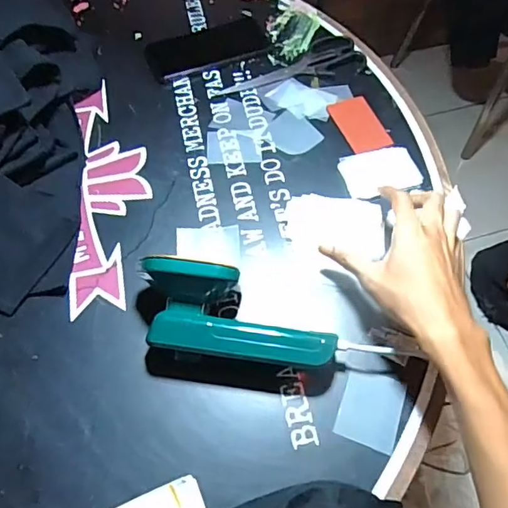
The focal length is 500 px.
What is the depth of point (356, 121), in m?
0.605
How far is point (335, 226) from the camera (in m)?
0.518
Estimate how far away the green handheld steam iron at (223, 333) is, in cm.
44.2
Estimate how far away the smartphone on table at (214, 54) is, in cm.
68.7
